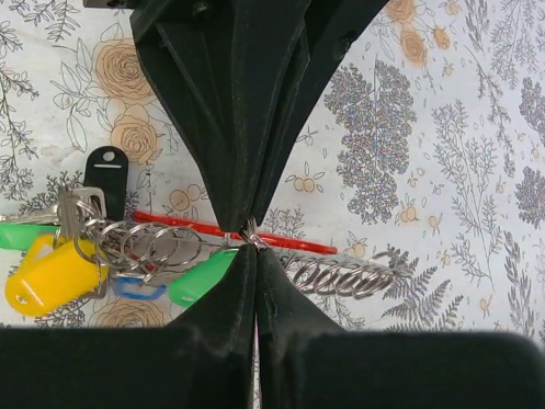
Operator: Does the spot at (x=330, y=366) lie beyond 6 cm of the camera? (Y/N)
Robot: N.
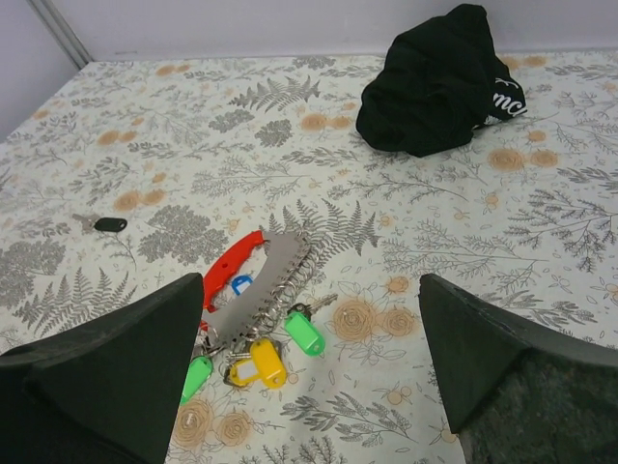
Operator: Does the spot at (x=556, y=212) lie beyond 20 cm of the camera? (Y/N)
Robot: Y.
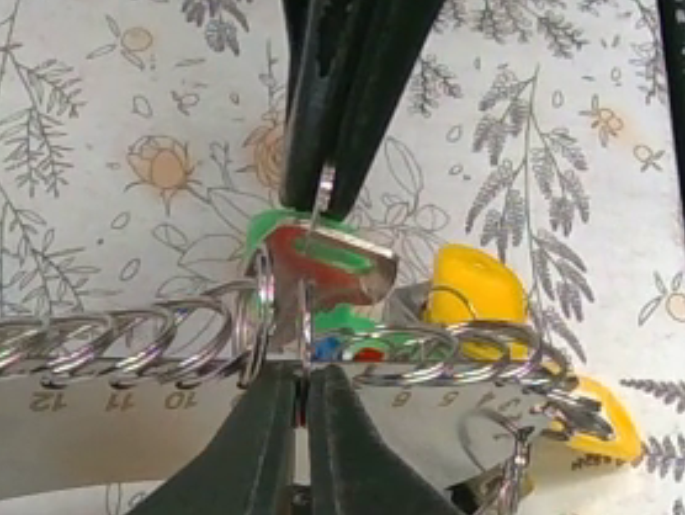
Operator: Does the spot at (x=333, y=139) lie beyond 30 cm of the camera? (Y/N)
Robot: N.
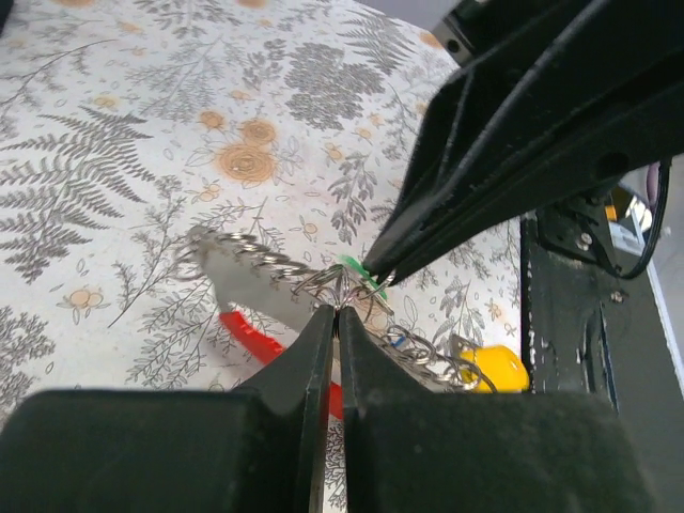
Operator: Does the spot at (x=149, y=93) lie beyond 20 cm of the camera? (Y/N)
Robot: Y.
